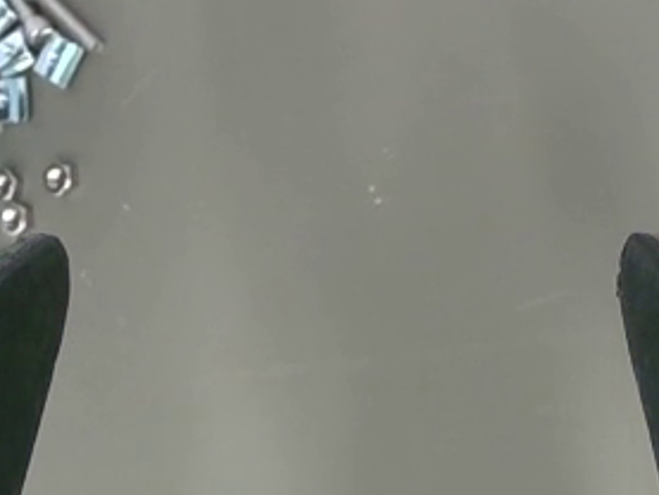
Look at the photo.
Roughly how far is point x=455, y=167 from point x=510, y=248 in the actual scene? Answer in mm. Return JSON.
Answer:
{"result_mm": 34}
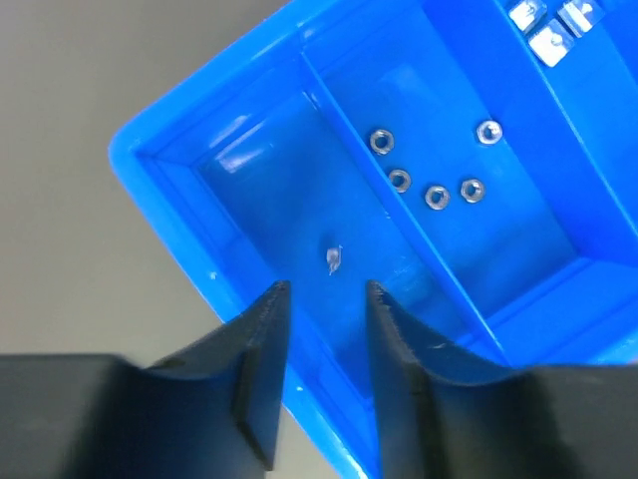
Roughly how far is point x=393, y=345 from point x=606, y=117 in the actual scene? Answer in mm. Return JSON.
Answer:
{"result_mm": 228}
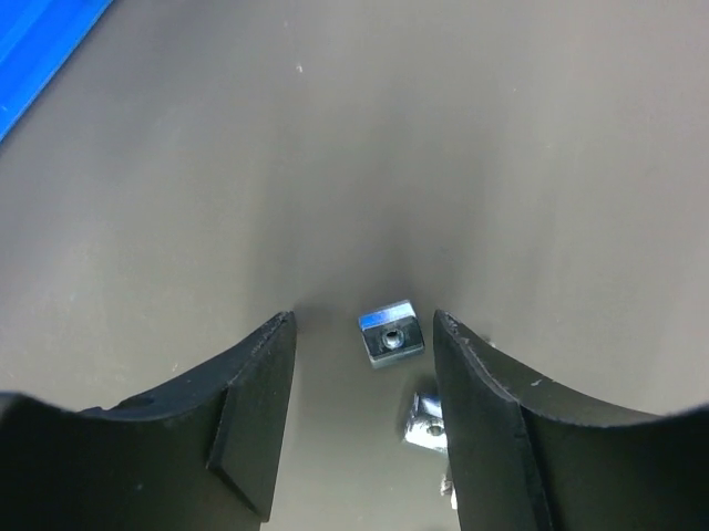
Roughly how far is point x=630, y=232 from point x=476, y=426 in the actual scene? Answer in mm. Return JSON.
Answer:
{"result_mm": 106}
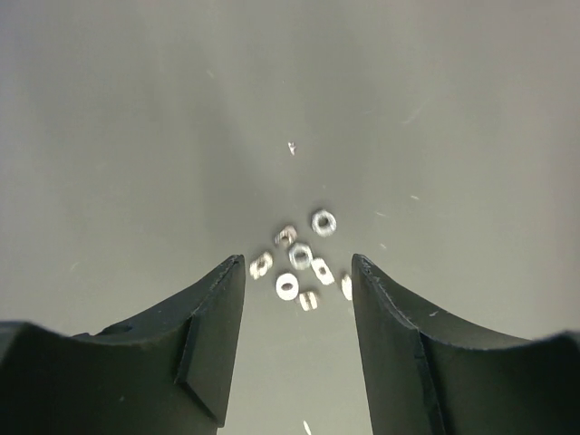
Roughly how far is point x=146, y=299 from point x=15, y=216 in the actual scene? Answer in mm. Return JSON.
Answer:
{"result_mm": 86}
